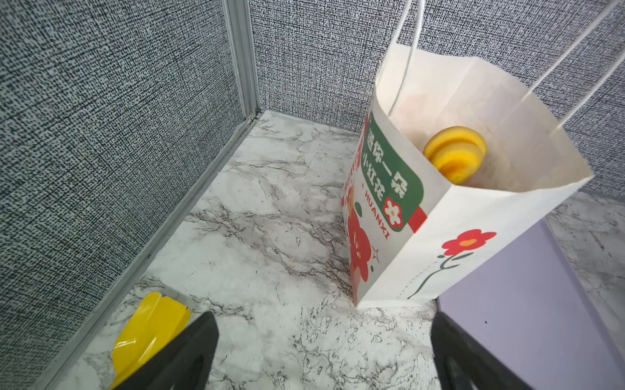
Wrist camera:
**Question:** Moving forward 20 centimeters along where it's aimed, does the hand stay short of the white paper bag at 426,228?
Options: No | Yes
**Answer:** No

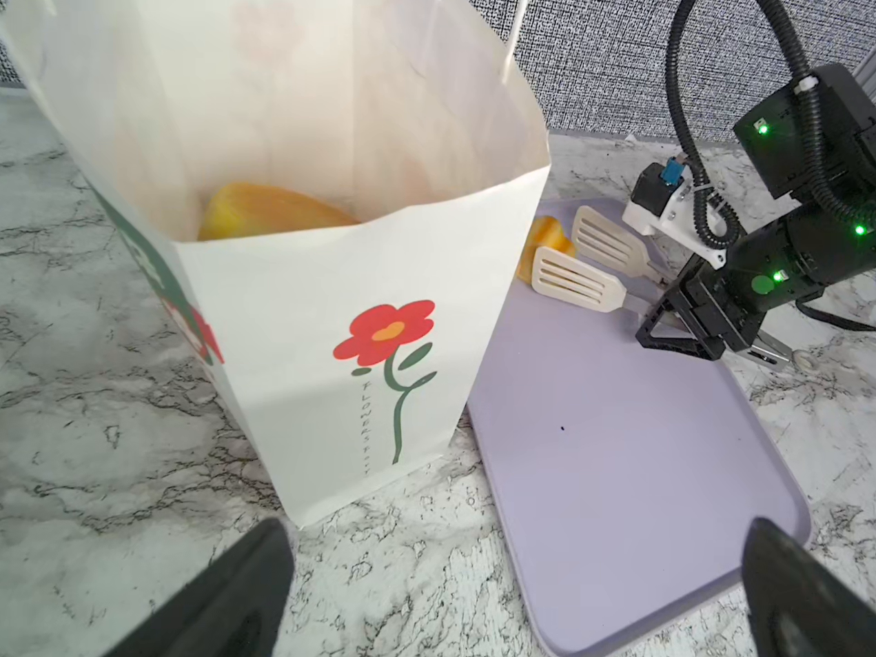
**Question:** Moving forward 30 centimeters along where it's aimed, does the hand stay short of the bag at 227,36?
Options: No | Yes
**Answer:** No

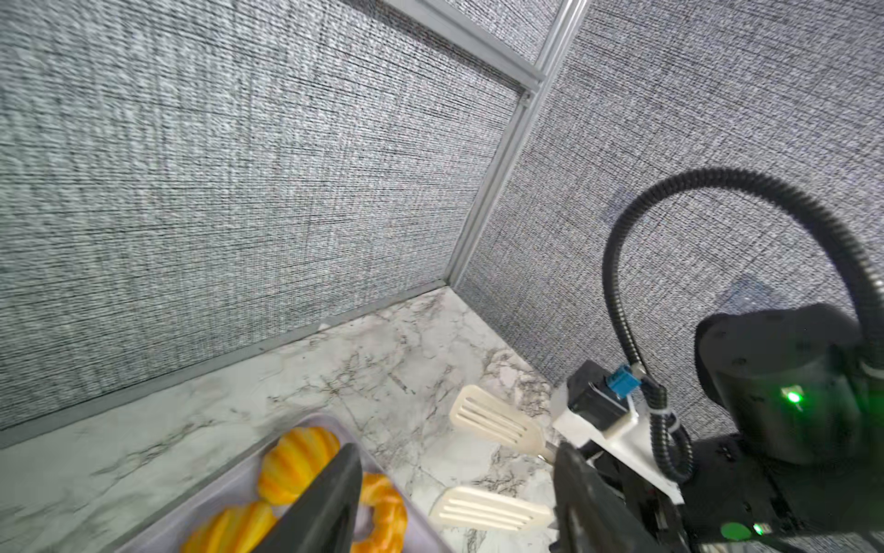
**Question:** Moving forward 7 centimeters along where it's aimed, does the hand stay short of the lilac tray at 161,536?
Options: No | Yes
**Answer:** Yes

